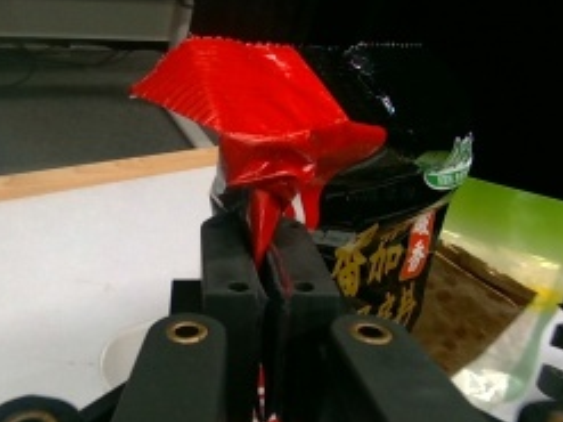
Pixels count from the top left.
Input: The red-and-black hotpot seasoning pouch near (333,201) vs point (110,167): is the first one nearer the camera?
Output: yes
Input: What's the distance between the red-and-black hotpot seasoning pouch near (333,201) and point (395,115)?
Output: 0.024 meters
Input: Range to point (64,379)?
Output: 0.312 meters
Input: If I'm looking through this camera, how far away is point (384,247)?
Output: 0.142 meters
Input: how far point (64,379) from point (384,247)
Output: 0.264 meters
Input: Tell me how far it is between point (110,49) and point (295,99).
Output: 2.230 meters
